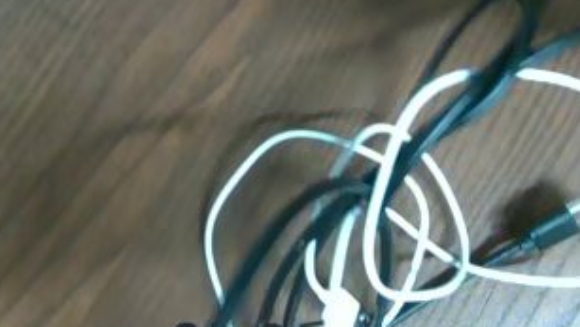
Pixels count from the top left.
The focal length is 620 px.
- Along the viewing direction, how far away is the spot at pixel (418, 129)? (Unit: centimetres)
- 27.4 centimetres.
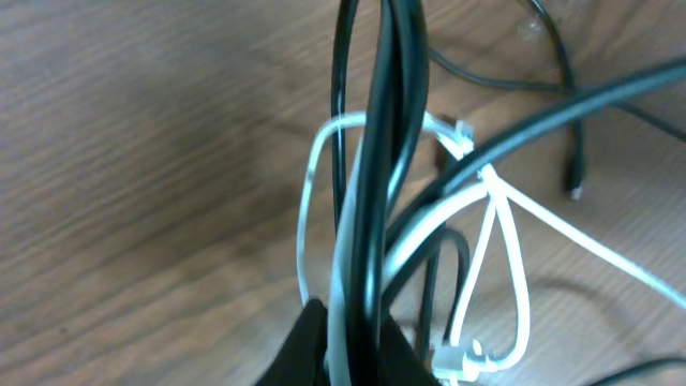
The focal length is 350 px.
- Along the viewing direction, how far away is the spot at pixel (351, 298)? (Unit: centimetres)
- 6.5 centimetres.
